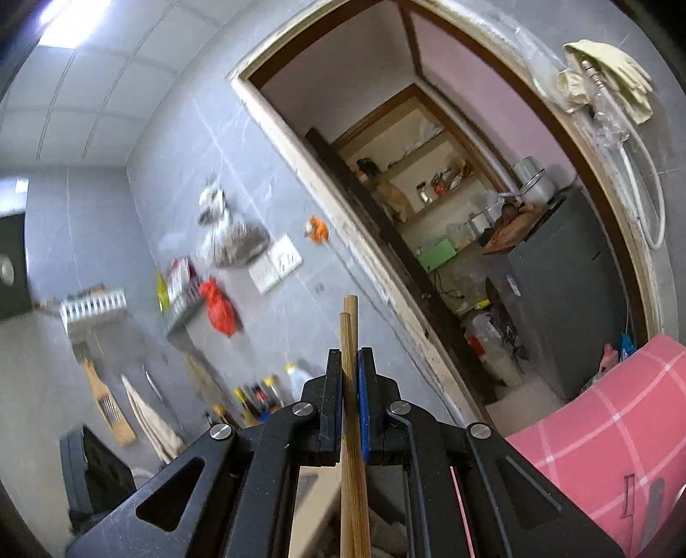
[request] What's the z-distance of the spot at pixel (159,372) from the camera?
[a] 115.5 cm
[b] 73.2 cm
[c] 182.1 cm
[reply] b
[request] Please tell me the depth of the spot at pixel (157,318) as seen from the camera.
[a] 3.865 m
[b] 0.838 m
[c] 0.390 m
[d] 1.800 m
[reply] b
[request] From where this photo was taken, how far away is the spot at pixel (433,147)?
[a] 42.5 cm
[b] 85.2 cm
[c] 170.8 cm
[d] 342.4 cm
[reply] c
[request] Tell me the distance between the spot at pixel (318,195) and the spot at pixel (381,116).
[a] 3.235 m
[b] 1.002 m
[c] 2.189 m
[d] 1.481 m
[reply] d
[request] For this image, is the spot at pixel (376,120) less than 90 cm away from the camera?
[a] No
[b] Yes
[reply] a
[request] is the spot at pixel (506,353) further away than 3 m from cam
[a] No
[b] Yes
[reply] a
